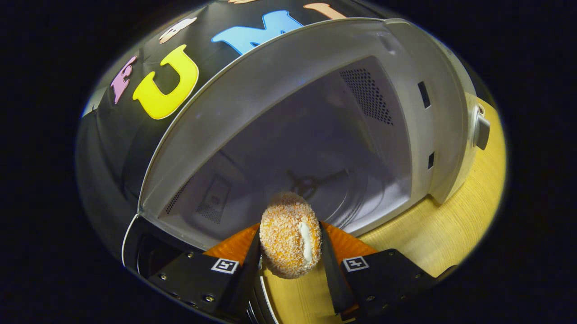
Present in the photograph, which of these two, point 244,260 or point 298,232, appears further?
point 298,232

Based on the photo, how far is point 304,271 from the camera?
97 millimetres

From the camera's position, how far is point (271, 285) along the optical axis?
6.76 inches

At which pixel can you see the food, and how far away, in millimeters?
(291, 241), 104 millimeters

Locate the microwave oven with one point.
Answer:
(315, 112)

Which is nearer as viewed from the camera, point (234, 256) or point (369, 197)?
point (234, 256)

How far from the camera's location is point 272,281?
0.176 m

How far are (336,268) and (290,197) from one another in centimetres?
8.3

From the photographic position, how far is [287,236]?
10.7 centimetres

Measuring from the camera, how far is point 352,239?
0.323 ft

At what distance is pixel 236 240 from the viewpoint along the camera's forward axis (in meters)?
0.105

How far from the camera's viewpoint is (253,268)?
0.081m

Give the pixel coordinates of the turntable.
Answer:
[324,189]

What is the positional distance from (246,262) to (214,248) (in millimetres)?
29

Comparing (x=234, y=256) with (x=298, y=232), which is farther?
(x=298, y=232)

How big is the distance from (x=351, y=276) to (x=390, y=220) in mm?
155

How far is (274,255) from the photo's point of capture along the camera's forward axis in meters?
0.103

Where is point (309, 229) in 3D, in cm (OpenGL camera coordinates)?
(1.9, -4.8, -11.0)

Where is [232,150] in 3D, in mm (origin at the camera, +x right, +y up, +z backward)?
(-121, 67, -324)

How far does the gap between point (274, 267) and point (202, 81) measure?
577 millimetres
